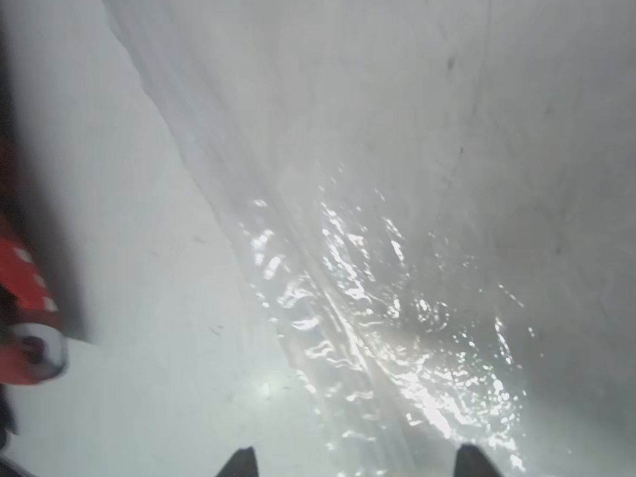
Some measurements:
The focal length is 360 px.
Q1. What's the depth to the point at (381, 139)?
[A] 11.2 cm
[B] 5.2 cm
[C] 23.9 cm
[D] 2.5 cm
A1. [A] 11.2 cm

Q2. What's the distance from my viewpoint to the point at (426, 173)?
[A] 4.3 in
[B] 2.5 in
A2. [A] 4.3 in

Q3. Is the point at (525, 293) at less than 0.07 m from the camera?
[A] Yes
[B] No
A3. [B] No

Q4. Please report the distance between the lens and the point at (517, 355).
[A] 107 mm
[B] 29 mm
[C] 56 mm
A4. [A] 107 mm

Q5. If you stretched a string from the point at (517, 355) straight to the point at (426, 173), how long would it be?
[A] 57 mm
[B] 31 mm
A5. [A] 57 mm

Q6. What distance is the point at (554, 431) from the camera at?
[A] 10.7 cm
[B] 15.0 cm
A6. [A] 10.7 cm

